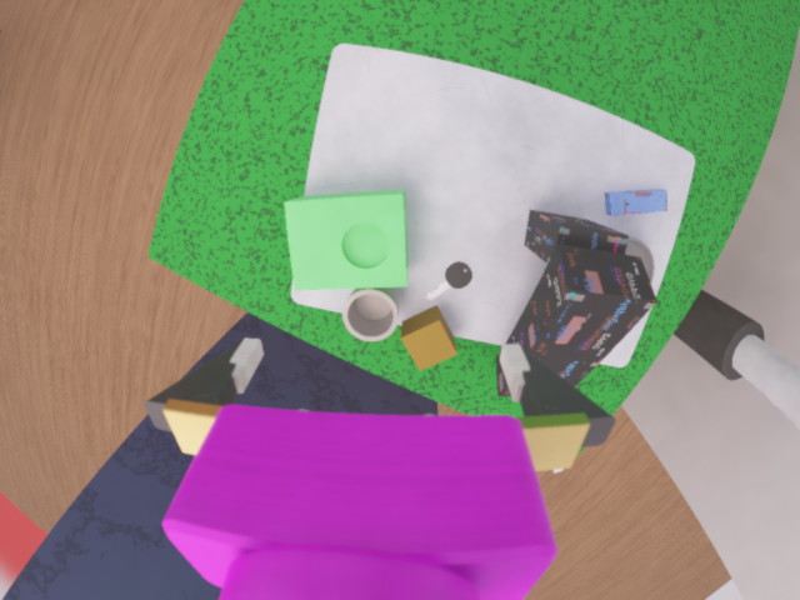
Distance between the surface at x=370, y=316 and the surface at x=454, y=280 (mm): 90 millimeters
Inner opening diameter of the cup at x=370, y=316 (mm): 42 millimeters
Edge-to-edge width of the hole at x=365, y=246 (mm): 38 millimeters
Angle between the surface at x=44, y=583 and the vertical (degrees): 0 degrees
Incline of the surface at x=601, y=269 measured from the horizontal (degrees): 57 degrees
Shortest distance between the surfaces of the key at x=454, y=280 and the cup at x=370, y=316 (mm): 29 millimeters
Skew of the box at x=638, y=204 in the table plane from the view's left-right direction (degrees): 9 degrees
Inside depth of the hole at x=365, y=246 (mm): 8 millimeters
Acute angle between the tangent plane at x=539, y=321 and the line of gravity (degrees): 0 degrees
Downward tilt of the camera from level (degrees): 70 degrees
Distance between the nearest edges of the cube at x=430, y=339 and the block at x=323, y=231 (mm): 45 millimeters
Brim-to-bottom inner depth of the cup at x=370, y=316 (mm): 34 millimeters
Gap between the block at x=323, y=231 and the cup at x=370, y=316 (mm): 5 millimeters
